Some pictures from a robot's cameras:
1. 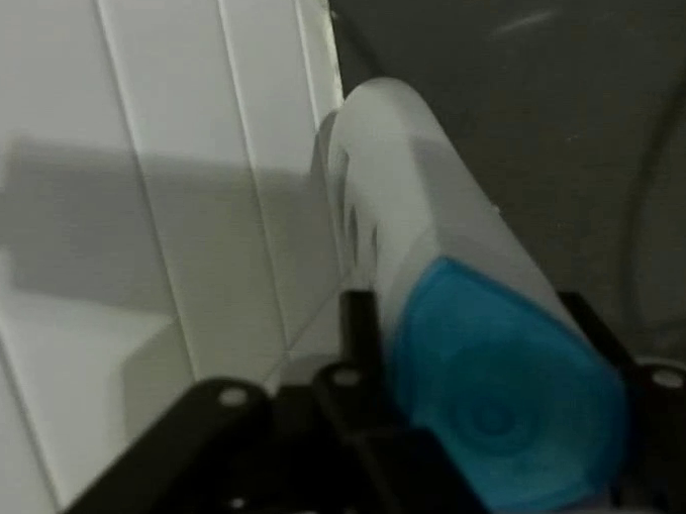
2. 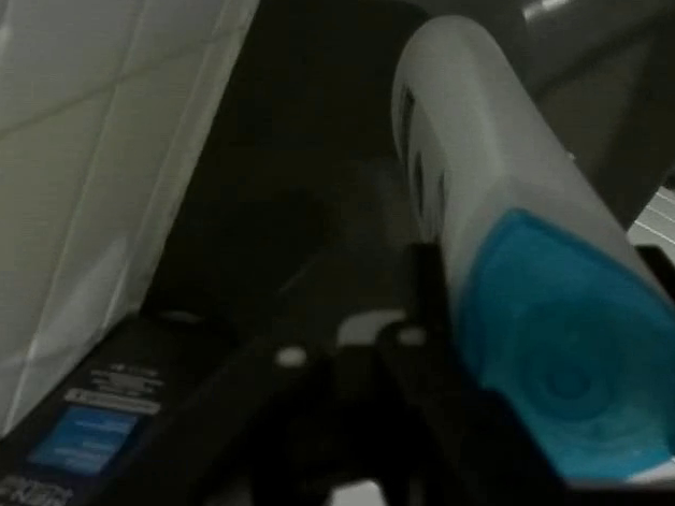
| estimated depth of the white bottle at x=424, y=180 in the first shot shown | 19.9 cm. |
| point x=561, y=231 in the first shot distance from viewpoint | 40.9 cm. |
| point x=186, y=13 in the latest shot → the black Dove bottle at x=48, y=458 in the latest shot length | 22.2 cm. |
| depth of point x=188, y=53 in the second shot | 35.6 cm. |
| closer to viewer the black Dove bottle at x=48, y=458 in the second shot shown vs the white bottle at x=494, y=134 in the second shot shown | The white bottle. |
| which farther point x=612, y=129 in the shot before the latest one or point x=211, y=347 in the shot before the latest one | Point x=612, y=129 in the shot before the latest one. |
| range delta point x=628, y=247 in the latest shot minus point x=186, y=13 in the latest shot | -18.1 cm. |
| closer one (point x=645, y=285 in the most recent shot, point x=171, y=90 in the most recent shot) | Point x=645, y=285 in the most recent shot. |
